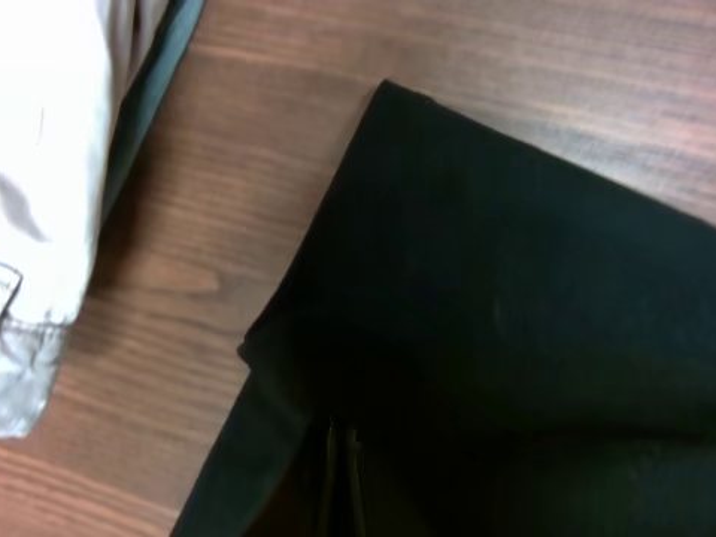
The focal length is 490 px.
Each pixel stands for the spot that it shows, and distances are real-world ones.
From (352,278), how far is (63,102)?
4.53 inches

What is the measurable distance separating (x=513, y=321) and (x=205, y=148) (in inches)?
5.64

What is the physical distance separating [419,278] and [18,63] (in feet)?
0.48

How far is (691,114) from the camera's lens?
6.82 inches

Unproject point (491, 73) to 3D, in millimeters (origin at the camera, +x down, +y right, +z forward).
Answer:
(-72, 49, 181)

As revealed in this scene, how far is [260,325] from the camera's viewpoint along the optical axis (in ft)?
0.69

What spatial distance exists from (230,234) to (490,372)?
0.12m

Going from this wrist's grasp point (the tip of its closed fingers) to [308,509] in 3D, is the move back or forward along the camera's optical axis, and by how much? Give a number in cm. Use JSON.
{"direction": "back", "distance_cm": 3.5}

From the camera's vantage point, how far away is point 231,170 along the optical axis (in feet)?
0.66

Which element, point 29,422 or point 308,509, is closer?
point 308,509

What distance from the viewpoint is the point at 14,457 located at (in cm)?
24.4

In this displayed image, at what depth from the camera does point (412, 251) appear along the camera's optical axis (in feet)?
0.63

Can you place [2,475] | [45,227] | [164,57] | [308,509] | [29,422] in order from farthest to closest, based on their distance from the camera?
[2,475], [164,57], [29,422], [45,227], [308,509]

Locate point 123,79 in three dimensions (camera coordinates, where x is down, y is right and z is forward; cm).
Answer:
(-5.8, -7.3, 14.7)

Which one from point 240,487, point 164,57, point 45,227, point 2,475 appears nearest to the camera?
point 45,227

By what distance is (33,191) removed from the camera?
0.14 meters

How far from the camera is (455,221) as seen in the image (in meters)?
0.19

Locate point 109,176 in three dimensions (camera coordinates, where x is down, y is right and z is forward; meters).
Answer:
(-0.038, -0.103, 0.197)

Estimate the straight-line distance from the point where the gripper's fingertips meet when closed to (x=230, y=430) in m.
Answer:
0.14

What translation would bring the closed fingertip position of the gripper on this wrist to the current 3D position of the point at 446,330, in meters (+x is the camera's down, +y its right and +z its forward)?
(-0.009, 0.039, 0.099)

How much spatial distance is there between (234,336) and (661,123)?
0.19 metres

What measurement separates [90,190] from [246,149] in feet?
0.23

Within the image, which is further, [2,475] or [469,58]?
[2,475]

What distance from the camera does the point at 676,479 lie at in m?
0.19

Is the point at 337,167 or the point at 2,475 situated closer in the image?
the point at 337,167

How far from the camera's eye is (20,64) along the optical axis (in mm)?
130

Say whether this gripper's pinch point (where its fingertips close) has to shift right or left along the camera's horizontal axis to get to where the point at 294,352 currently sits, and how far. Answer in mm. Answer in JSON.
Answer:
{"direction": "left", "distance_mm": 23}
